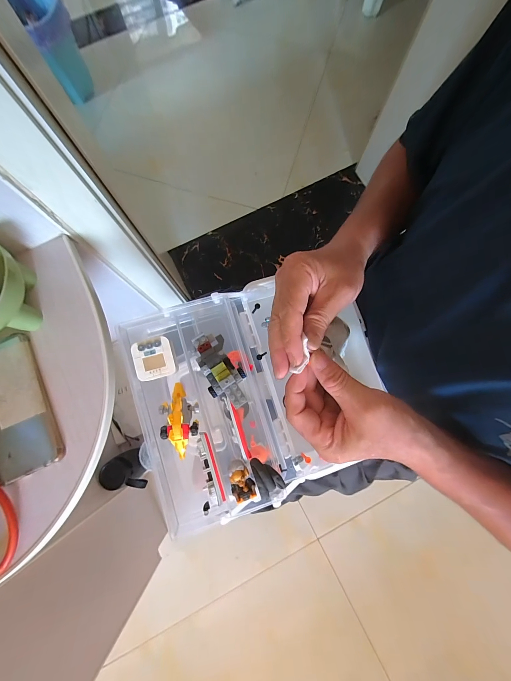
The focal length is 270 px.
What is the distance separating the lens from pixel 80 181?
33.0cm

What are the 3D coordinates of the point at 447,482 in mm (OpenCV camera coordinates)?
(177, 131, 251)

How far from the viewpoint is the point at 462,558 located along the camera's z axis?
0.820 metres

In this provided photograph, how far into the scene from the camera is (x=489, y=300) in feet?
0.661

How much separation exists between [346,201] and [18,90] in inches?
37.70

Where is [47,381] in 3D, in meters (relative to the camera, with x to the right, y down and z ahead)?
(-0.259, 0.052, 0.339)

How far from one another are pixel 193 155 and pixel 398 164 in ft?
4.179

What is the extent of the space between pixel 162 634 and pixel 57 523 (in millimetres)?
734

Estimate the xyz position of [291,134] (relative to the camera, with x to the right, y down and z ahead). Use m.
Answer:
(0.185, -1.050, 1.385)

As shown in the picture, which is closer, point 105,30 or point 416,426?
point 416,426

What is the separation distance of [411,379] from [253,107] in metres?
1.410

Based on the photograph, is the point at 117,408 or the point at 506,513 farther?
the point at 117,408

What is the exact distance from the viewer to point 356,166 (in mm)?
956

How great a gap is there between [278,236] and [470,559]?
3.885 ft

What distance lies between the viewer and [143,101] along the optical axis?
3.311ft

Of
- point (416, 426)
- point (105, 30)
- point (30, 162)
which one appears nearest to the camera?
point (416, 426)

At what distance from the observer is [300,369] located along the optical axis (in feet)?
0.828

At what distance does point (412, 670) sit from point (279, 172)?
2064 mm

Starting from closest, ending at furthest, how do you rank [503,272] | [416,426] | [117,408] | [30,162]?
[503,272] → [416,426] → [30,162] → [117,408]

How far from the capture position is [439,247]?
243 mm

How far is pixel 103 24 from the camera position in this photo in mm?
1034

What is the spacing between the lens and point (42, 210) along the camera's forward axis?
1.100 ft
